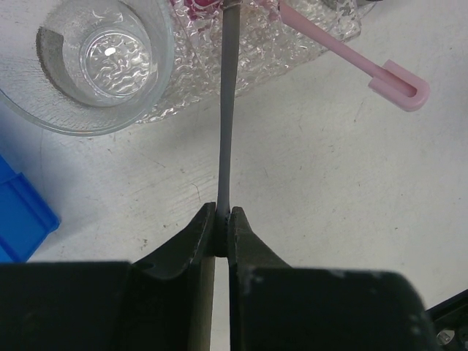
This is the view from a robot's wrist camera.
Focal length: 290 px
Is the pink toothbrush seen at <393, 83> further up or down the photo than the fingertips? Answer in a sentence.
In the photo, the pink toothbrush seen at <393, 83> appears further up.
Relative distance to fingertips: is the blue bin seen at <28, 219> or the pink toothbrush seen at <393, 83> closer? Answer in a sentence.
The jaws are nearer to one of the blue bin seen at <28, 219> and the pink toothbrush seen at <393, 83>, namely the pink toothbrush.
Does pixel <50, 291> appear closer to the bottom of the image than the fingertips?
Yes.
